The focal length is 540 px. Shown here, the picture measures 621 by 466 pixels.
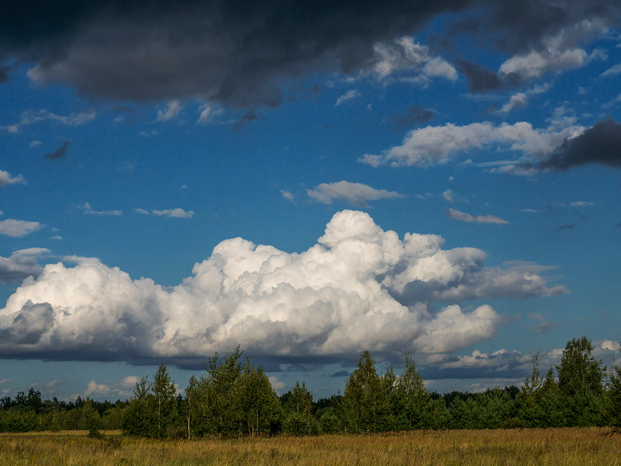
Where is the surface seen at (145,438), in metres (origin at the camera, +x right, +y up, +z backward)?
(-15.23, -19.00, -49.54)

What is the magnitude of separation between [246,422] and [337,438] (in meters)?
12.3

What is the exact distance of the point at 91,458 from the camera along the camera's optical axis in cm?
2041

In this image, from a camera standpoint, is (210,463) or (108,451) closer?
(210,463)

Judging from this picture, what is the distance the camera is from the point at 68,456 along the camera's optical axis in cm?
2130

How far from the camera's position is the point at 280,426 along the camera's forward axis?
60.8 m

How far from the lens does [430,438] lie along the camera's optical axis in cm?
3510

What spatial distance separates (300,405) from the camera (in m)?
66.5

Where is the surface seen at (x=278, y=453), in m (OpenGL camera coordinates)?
(-1.50, -10.30, -25.01)

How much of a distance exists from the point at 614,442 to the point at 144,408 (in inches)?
1517

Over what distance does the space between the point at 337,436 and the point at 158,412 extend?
19.8m

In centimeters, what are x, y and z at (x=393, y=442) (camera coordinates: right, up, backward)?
(527, -1336, -3414)

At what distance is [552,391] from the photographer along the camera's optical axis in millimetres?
60724

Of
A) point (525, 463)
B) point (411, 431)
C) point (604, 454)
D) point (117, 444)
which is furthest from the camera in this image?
point (411, 431)

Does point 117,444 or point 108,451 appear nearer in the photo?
point 108,451

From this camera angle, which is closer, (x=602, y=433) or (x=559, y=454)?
(x=559, y=454)

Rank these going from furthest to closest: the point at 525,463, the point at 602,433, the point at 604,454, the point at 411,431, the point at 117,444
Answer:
the point at 411,431 → the point at 602,433 → the point at 117,444 → the point at 604,454 → the point at 525,463

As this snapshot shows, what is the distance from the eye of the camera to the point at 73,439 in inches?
1899

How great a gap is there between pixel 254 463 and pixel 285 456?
321cm

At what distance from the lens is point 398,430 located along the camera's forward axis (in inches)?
1933

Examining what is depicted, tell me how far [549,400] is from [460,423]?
998 centimetres

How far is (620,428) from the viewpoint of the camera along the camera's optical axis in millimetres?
36082

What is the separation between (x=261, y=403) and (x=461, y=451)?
26161 millimetres
